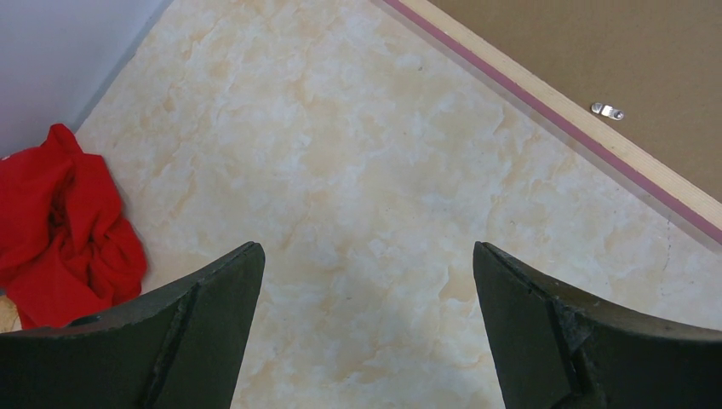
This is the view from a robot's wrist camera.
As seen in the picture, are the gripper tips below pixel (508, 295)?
No.
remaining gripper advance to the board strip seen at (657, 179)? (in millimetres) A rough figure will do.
~118 millimeters.
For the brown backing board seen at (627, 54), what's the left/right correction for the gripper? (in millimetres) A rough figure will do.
215 millimeters right.
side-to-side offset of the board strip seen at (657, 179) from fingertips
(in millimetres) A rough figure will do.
228 millimeters right.
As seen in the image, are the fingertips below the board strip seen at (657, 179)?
Yes.
